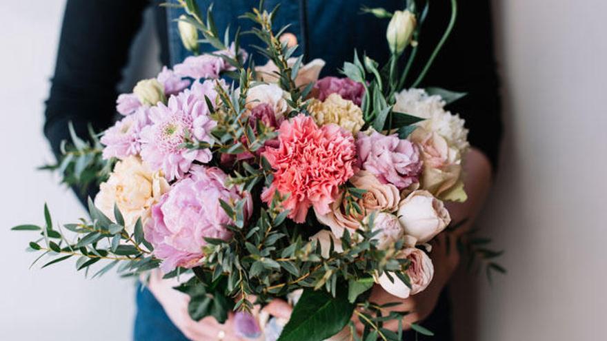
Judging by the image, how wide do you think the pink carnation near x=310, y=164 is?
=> 70 millimetres
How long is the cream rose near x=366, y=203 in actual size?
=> 58 millimetres
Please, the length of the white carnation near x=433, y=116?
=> 70 millimetres
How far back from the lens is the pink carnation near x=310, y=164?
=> 587 millimetres
